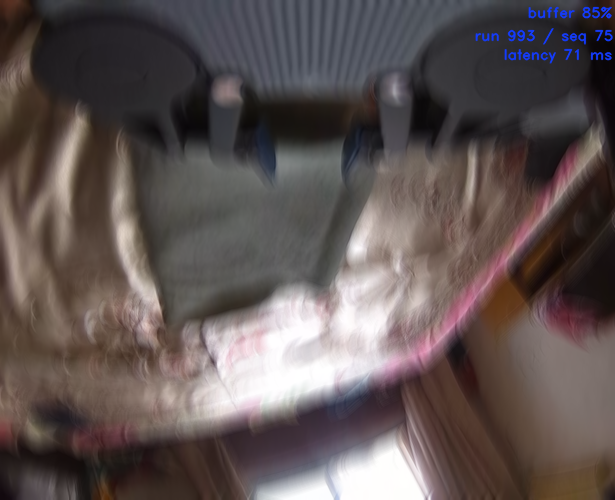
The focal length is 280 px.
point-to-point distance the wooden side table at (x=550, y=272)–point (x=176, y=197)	151.1 cm.
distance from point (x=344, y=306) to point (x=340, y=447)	194.3 cm.
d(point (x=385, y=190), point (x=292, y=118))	14.0 cm.
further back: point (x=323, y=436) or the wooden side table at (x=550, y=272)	Point (x=323, y=436).
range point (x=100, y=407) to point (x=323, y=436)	176.9 cm.
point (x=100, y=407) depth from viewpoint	46.2 cm.
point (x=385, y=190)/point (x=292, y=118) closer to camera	Point (x=292, y=118).
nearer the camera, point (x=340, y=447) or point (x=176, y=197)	Point (x=176, y=197).
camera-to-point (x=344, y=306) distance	49.7 cm.
